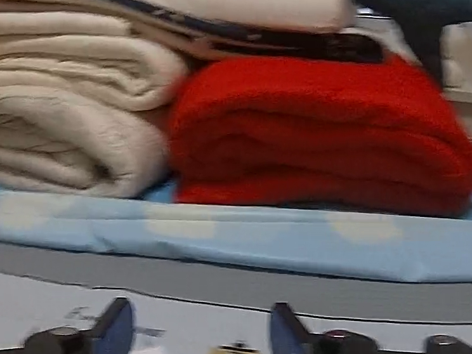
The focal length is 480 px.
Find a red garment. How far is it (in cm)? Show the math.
Pixel: (257, 130)
Edge pixels: (323, 201), (330, 61)
Span in pixels = √((330 − 323)² + (201 − 61)²) = 140 px
Physical span ≈ 24.3 cm
Distance from the camera = focal length × physical span ÷ span in pixels = 480 × 24.3 ÷ 140 = 83.3 cm
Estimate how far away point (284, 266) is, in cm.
65.4
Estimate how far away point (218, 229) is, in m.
0.731
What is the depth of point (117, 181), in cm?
83.3
